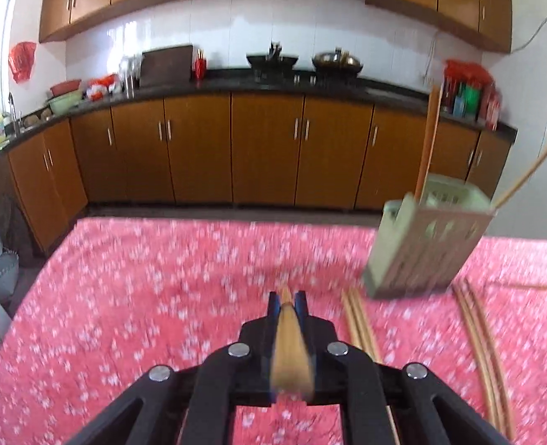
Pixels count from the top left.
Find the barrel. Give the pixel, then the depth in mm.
I can't see the barrel here.

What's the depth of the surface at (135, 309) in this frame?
Approximately 259mm.

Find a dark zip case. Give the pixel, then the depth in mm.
No dark zip case in view, so I can't say.

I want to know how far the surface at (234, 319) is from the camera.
It's roughly 263mm from the lens.

